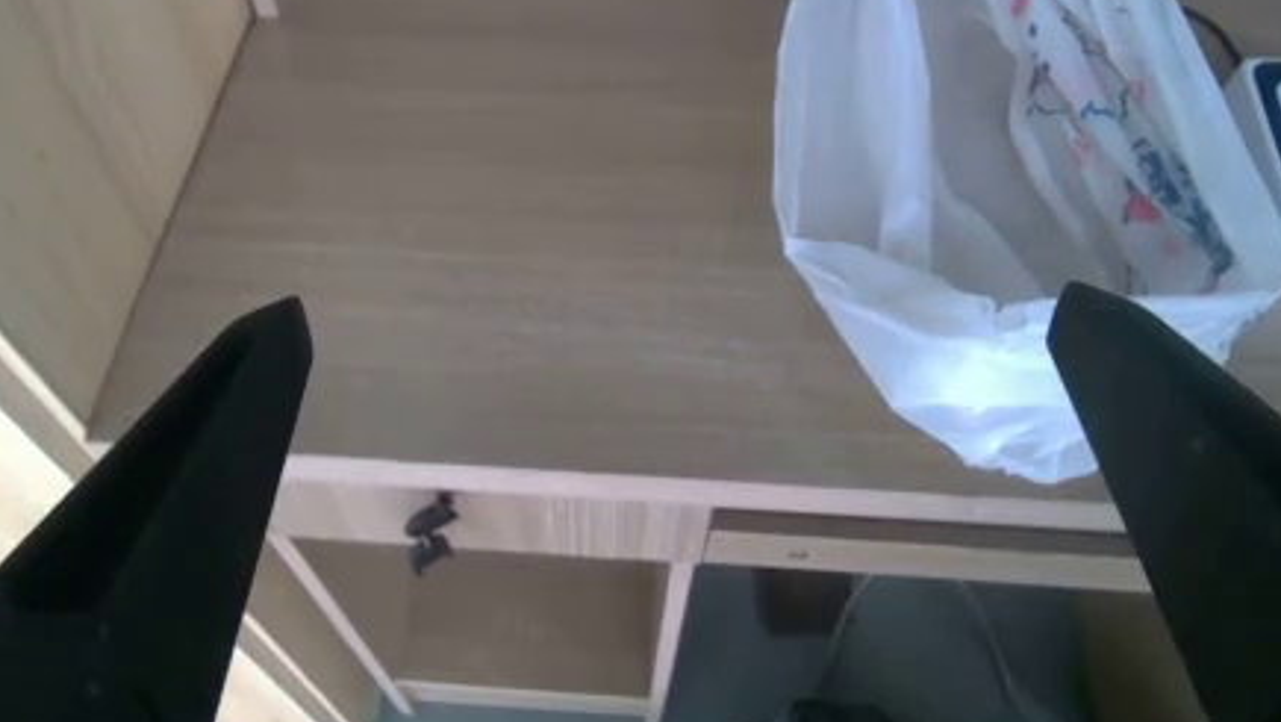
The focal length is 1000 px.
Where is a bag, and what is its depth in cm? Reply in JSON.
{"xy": [1014, 142], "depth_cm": 53.1}
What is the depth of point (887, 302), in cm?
43.4
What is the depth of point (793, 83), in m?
0.509
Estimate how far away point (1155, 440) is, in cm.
10.5
